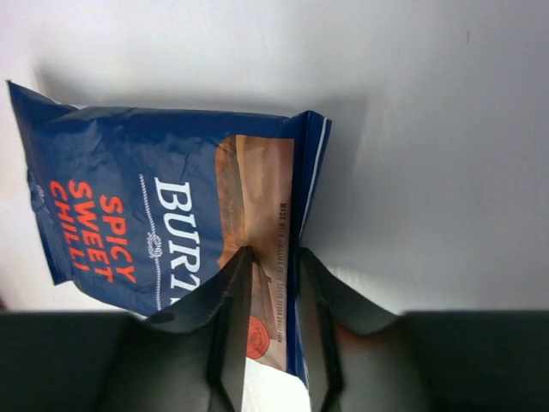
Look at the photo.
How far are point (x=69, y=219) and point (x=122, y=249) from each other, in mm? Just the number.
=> 34
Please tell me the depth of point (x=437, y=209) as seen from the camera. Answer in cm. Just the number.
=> 11.6
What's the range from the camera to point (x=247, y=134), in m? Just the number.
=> 0.120
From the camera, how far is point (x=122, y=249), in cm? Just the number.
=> 17.2
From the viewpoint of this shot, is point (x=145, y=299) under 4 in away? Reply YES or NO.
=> NO.
